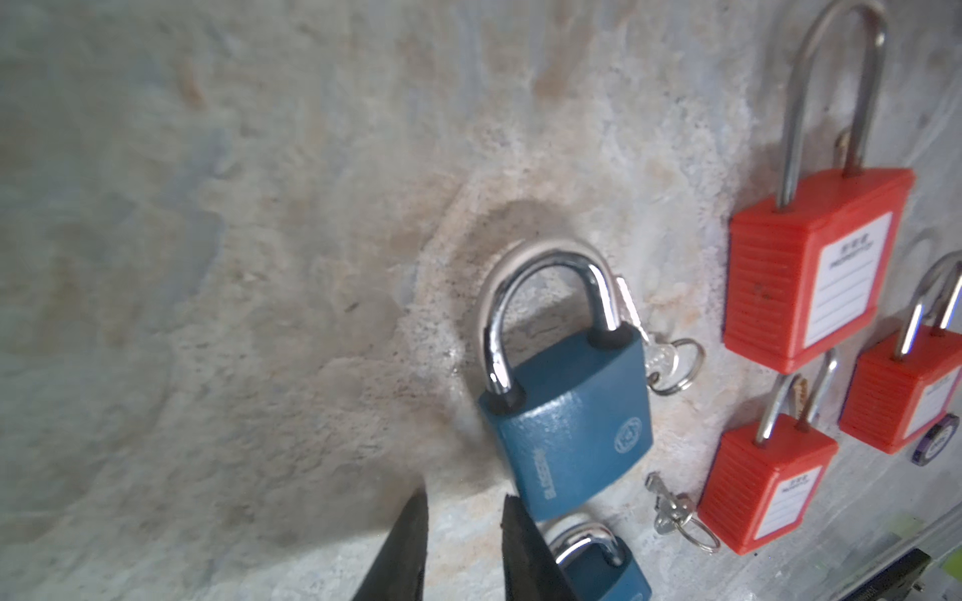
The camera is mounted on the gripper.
[INFO] fingertip distance (the shackle @ 857,144): 14.6 centimeters
[INFO] the red padlock @ 769,468 side relative to gripper (left/right): Right
[INFO] tool tip to the red padlock @ 769,468 along axis: 2.6 centimeters
